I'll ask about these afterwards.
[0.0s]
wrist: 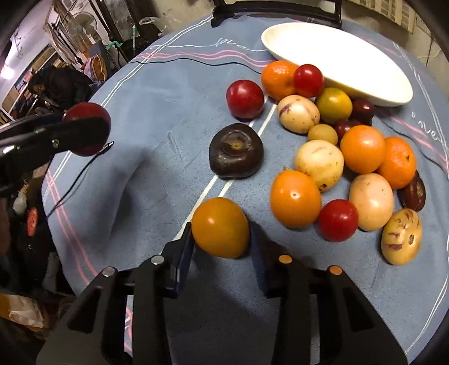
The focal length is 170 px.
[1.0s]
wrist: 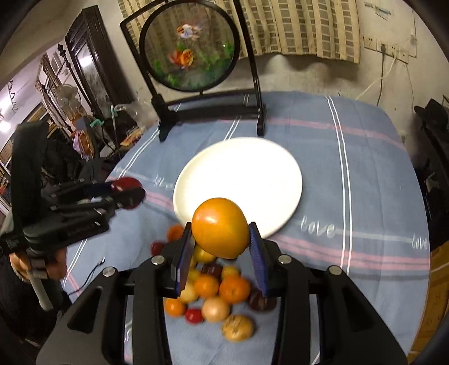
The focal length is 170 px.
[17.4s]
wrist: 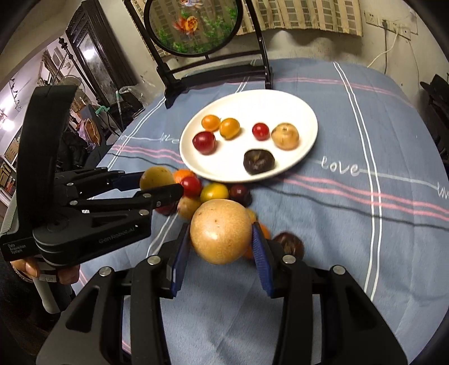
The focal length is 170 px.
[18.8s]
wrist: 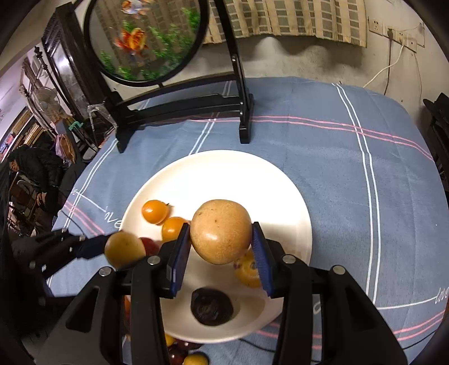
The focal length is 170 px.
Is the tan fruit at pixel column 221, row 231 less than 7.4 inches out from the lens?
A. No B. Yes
B
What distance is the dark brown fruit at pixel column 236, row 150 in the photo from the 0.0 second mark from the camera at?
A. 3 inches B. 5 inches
B
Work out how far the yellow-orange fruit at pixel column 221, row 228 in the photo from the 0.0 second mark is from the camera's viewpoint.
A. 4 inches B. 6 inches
A
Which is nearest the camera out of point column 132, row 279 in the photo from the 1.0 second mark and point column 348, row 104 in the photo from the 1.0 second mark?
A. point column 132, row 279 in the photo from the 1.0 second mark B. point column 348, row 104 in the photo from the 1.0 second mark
A
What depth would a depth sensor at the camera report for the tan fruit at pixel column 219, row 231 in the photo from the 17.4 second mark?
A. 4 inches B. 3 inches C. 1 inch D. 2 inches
A
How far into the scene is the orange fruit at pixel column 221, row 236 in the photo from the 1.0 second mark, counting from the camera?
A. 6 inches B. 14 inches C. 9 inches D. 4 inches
D
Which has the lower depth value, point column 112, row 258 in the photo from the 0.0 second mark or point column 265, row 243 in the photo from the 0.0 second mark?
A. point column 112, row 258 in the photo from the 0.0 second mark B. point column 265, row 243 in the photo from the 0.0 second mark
B
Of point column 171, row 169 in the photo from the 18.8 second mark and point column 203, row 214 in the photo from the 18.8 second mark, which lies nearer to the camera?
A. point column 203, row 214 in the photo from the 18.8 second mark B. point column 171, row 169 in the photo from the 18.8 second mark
A
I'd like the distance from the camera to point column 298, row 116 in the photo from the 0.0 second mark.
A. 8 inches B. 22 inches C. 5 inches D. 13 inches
C
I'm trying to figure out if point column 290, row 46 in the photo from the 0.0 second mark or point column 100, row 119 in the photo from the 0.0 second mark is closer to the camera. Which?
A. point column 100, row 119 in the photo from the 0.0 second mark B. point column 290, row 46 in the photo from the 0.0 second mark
A
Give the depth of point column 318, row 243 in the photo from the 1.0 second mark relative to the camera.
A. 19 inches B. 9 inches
B
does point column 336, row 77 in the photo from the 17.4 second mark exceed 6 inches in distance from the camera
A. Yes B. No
A
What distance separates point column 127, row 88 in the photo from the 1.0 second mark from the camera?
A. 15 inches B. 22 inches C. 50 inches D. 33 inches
C
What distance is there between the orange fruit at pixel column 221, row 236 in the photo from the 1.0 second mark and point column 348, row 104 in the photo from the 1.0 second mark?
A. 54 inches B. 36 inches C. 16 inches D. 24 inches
D
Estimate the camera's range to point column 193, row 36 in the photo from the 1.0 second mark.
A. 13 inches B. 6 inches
A
